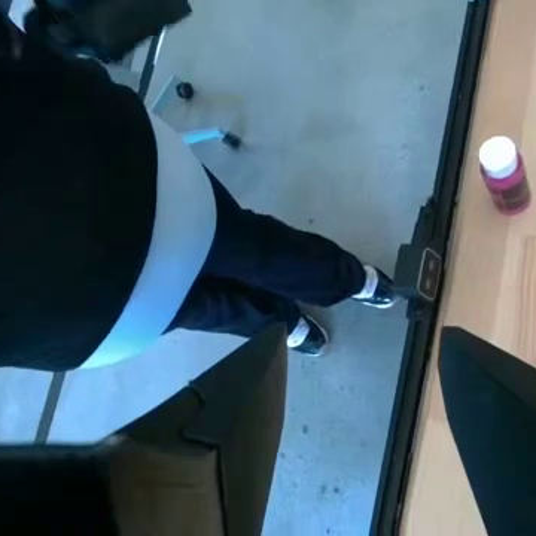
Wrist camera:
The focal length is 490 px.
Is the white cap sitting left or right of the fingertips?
right

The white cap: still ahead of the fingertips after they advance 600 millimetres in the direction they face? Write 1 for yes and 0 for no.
0

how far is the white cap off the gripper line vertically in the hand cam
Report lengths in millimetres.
up 8 millimetres

